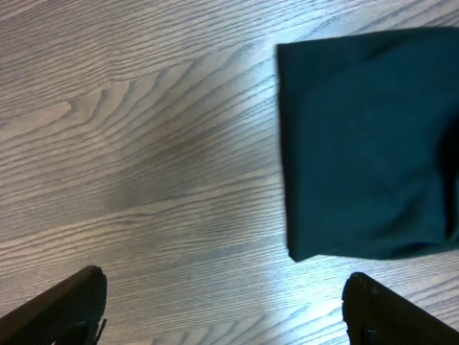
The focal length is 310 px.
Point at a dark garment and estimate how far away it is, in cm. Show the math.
Location: (404, 101)
Opposite edges: (404, 30), (404, 257)
Apparent span = 257 − 30 = 227 px
Physical span ≈ 22.2 cm
Distance = focal length × physical span ÷ apparent span = 310 × 22.2 ÷ 227 = 30.3 cm
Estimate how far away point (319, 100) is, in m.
0.29
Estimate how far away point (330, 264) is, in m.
0.33
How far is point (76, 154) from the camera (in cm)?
31.8
